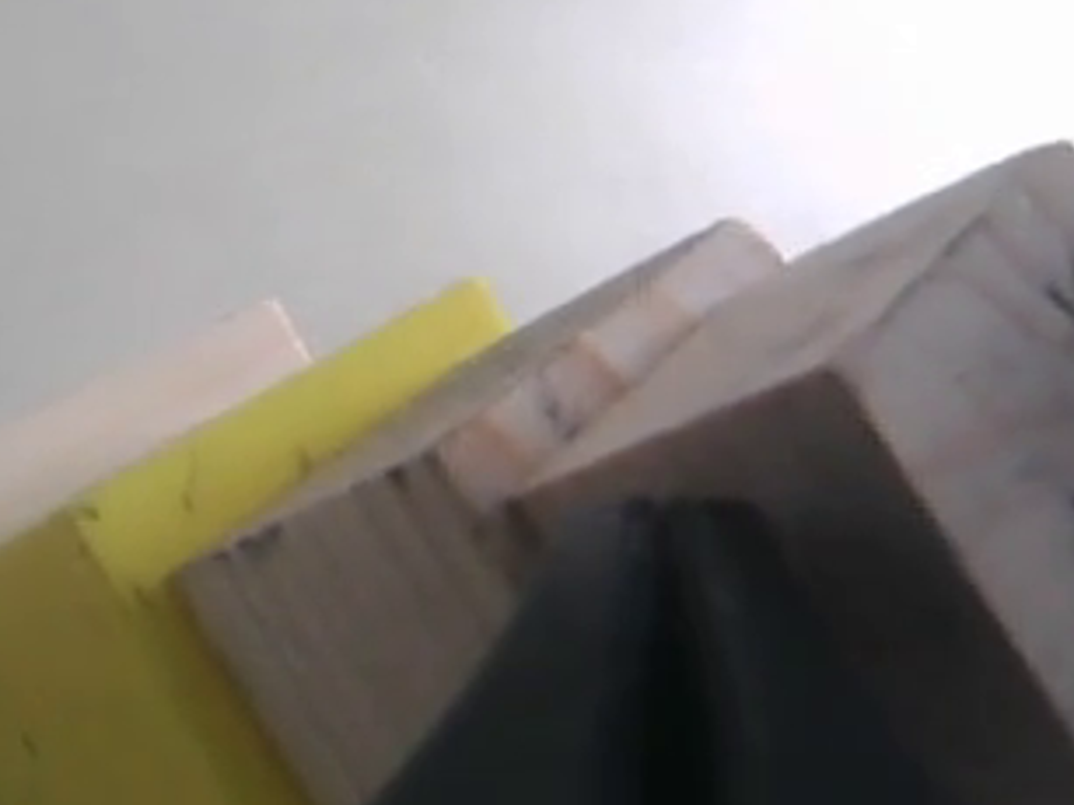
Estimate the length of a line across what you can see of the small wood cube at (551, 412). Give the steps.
Physical size ≈ 6.5 cm
Edges: (256, 708), (738, 225)
Apparent size = √((738 - 256)² + (708 - 225)²) = 682 px
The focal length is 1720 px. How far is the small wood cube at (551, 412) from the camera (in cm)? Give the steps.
Depth = focal length · physical size / apparent size = 1720 · 6.5 / 682 = 16.4 cm
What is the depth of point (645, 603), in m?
0.099
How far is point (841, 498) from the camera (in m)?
0.114
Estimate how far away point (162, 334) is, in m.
0.338
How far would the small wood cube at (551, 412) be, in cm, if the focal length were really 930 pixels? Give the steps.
Depth = focal length · physical size / apparent size = 930 · 6.5 / 682 = 8.9 cm
